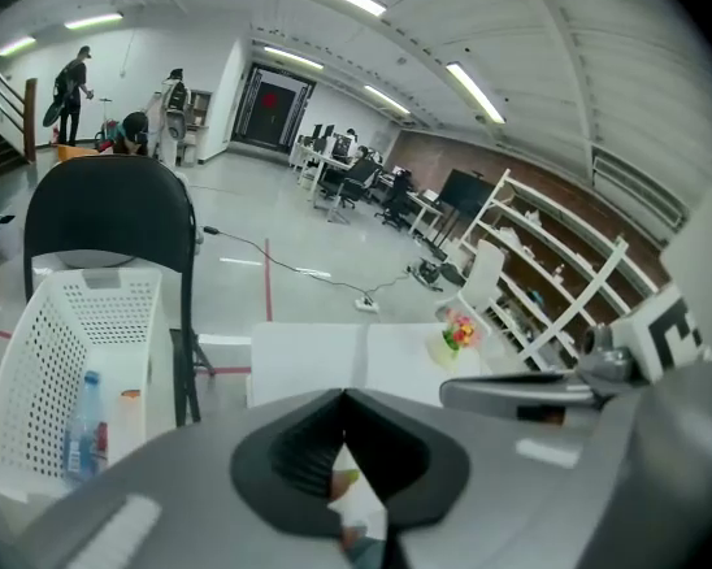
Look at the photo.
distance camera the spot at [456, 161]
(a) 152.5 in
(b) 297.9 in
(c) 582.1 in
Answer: a
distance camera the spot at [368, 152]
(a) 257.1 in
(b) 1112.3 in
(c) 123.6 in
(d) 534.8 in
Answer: c
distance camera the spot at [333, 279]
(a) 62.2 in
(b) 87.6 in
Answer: a
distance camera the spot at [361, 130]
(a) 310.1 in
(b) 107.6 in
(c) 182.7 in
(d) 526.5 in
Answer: c
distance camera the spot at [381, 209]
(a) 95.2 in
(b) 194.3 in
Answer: b
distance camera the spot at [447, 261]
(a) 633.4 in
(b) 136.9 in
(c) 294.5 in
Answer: b
